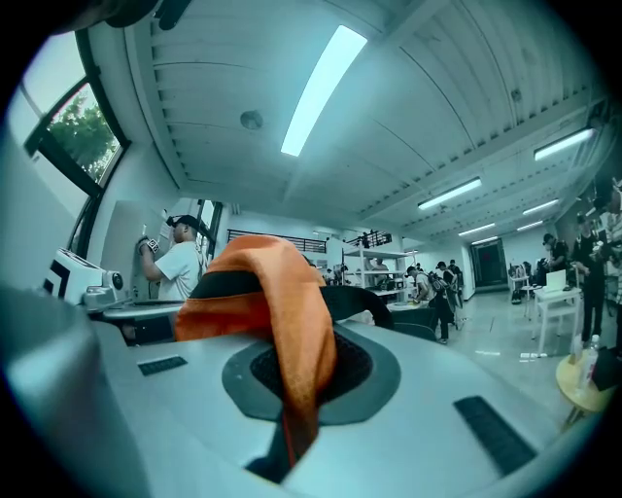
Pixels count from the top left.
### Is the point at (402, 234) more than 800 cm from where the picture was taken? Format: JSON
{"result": false}

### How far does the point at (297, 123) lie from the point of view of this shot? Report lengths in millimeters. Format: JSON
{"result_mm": 1025}

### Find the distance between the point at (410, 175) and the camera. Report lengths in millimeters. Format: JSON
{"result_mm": 2041}

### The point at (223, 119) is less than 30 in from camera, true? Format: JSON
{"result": false}

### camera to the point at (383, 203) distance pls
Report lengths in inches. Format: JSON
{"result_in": 111.3}

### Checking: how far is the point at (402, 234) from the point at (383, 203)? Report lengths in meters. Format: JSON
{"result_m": 1.766}

